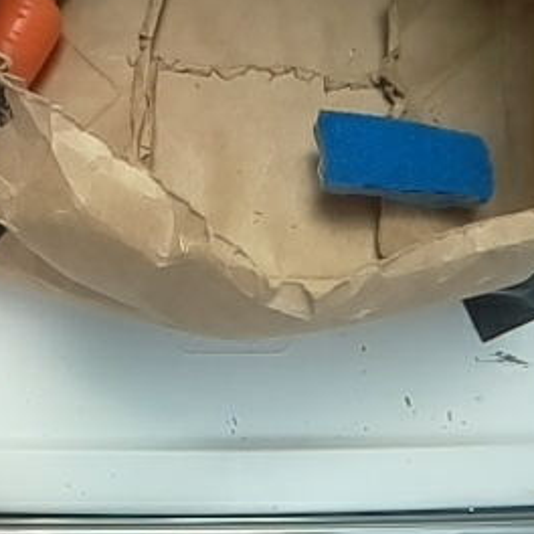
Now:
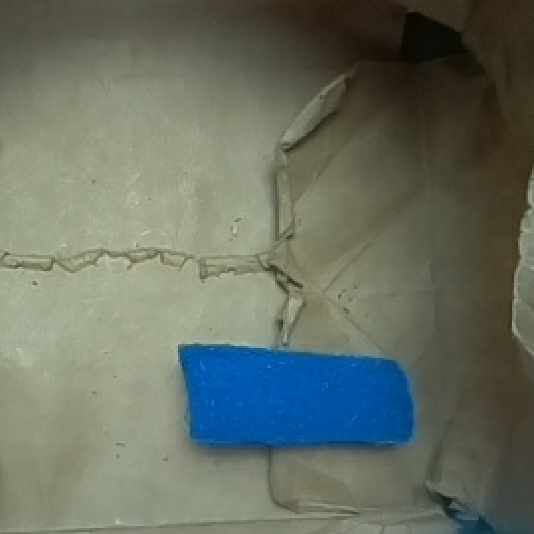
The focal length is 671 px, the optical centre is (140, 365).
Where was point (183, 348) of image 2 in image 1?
[321, 115]
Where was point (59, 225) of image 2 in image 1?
[218, 44]
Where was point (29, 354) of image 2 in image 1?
[190, 138]
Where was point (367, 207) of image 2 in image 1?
[454, 43]
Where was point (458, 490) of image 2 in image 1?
hidden
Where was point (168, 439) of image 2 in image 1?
[296, 212]
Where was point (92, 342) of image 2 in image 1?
[239, 132]
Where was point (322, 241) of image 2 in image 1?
[420, 65]
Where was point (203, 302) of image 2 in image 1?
[327, 107]
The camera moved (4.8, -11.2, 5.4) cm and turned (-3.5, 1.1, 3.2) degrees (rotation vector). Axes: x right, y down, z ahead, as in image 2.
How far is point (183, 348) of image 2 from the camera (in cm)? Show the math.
Same point in image 1: (321, 115)
Lens distortion: small
Corrected for the turn = (321, 115) rotated by (3.5, -1.1, -3.2) degrees = (296, 59)
Disparity in y = 59 - 348 = -289 px
Pixels from centre = 59 - 365 = -306 px
Depth = (focal length * move down - pixels from centre * move ahead) / disparity = (671 * (-11.2) - (-306) * 5.4) / (-289) = (-7515.2 - (-1652.4)) / (-289) = -5862.8 / (-289) = 20.3 cm
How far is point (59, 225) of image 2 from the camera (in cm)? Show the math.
Same point in image 1: (218, 44)
Lens distortion: too large to triangulate
Depth ≈ 22.4 cm
